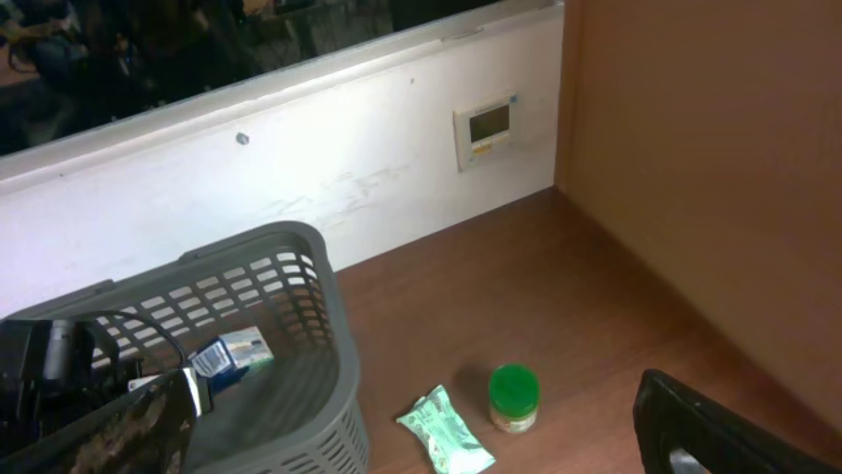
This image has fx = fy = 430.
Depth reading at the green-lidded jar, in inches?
21.9 in.
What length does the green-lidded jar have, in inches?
3.6 in.
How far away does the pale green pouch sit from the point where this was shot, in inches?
23.2 in.
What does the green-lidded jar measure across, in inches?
2.4 in.
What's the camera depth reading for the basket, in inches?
23.3 in.
